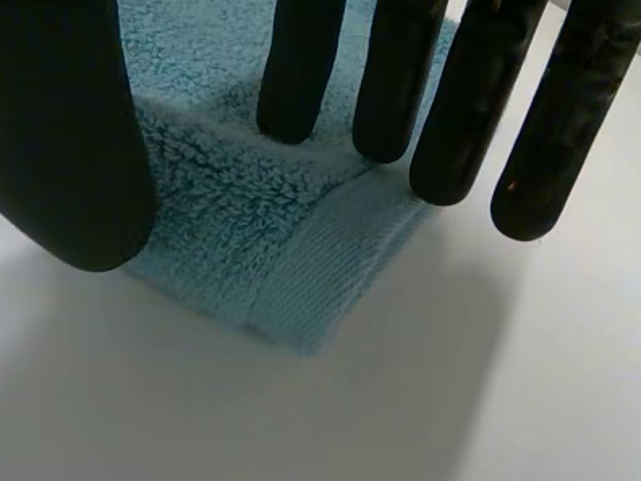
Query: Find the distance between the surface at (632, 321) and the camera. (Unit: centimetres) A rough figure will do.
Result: 20
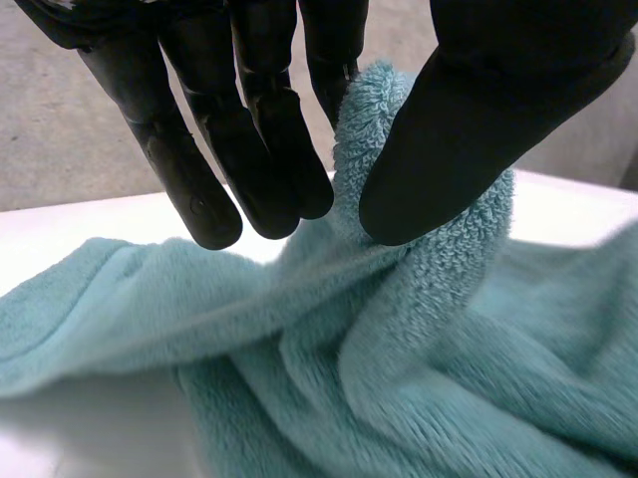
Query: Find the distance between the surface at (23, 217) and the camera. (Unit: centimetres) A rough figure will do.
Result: 54
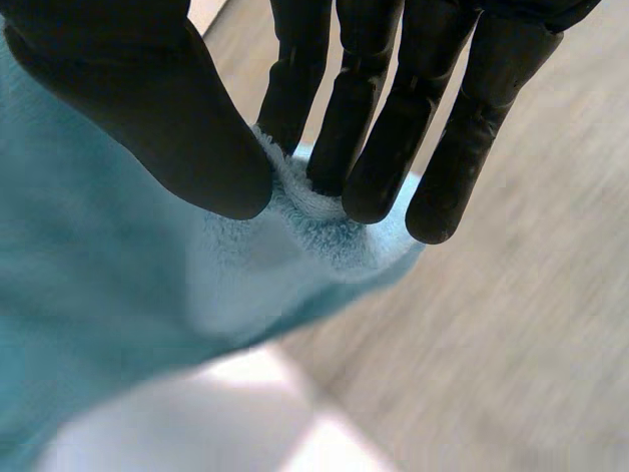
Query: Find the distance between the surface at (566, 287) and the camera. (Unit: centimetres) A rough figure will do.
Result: 56
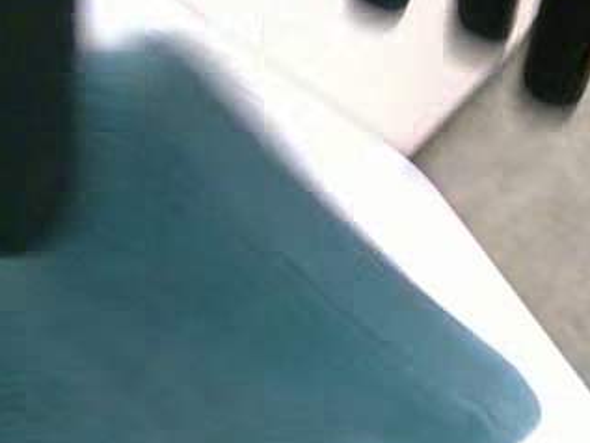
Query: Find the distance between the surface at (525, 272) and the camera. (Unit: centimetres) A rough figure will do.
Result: 70
